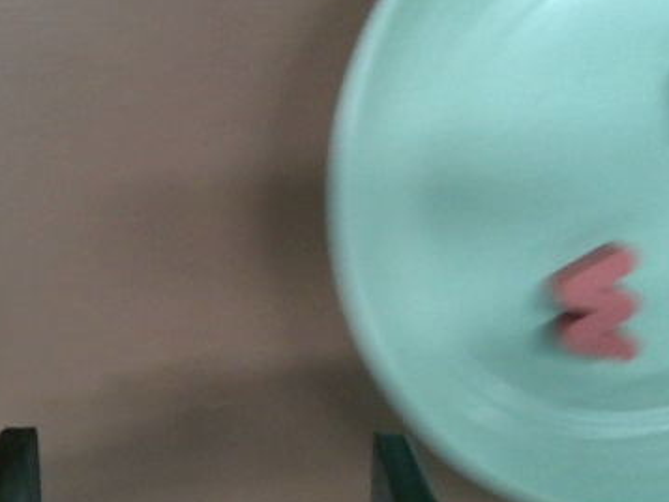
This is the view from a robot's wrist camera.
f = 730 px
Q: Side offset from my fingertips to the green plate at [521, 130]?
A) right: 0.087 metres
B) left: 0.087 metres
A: A
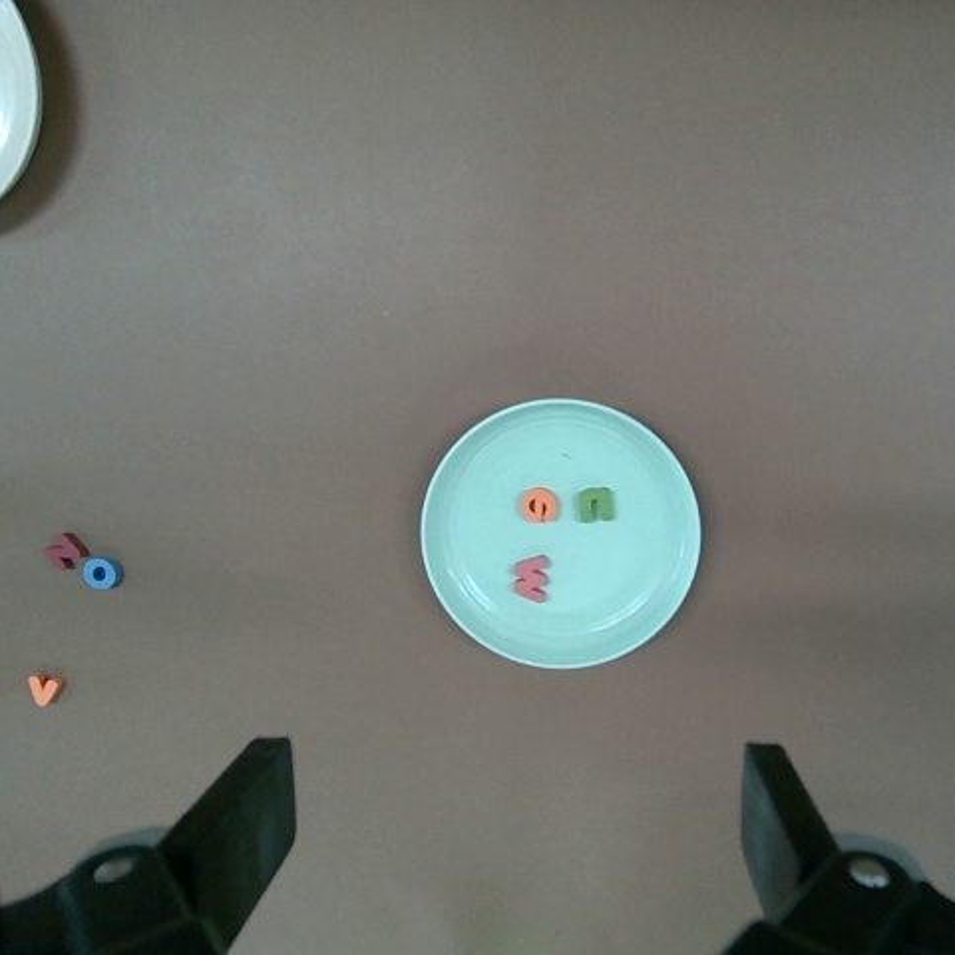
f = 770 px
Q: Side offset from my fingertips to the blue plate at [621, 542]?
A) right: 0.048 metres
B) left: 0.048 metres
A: A
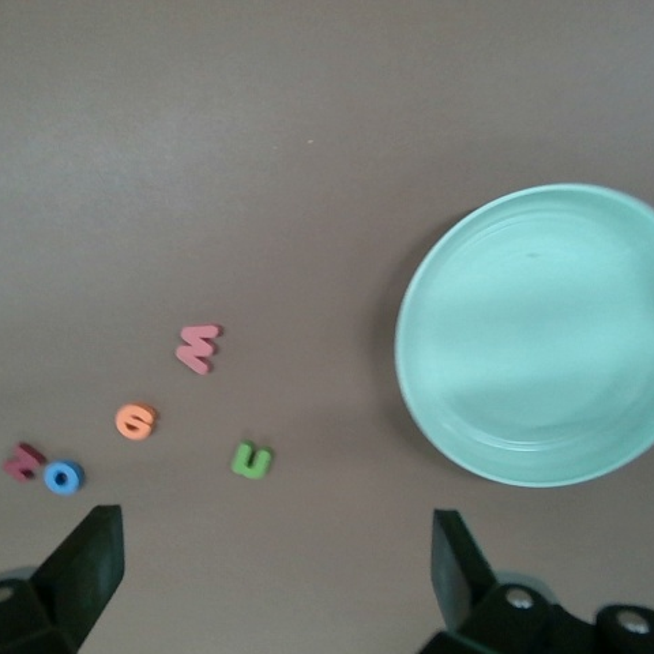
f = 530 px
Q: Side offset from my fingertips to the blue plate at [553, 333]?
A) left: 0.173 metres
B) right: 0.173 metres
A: B
